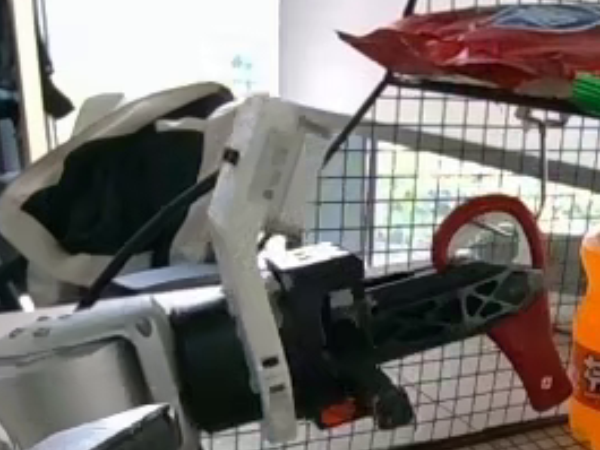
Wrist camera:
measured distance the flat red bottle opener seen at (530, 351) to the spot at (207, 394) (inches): 5.1
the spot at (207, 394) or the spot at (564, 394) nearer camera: spot at (207, 394)
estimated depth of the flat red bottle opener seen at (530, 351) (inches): 13.5
